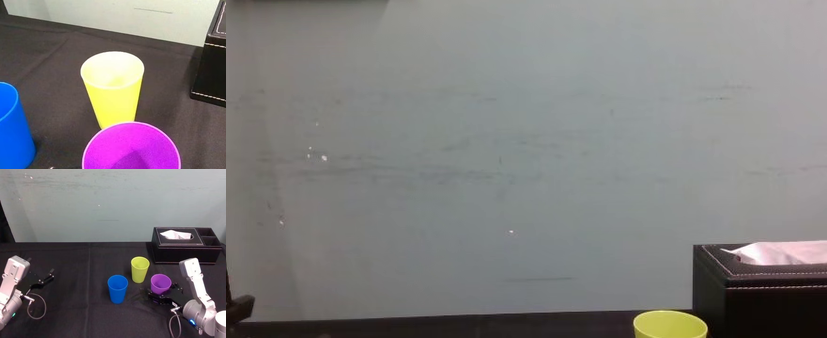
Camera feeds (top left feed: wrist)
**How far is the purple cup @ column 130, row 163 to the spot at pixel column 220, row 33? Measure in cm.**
~17 centimeters

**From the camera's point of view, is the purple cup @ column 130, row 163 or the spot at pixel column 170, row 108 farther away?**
the spot at pixel column 170, row 108

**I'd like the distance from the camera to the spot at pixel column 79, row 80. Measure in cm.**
~34 centimeters

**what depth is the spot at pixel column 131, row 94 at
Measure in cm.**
~21 centimeters

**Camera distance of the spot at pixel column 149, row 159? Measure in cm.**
~17 centimeters

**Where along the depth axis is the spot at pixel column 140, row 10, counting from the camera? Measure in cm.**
~69 centimeters

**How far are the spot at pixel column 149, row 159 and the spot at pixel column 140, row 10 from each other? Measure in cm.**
~60 centimeters

